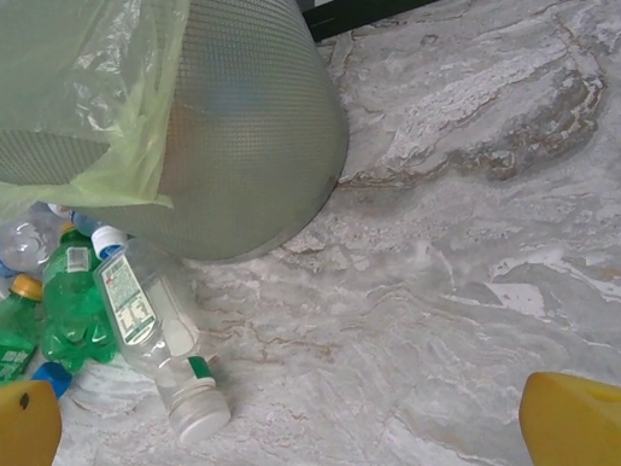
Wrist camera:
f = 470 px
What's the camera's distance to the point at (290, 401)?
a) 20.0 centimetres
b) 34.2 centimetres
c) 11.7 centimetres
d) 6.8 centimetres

b

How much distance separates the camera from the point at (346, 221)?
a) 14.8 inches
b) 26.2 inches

a

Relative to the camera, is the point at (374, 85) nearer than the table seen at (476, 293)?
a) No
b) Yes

a

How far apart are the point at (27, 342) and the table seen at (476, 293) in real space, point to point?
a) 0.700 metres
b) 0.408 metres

b

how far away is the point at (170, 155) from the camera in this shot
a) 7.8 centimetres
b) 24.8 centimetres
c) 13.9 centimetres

b

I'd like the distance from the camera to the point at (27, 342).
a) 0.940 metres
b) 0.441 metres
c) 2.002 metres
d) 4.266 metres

b

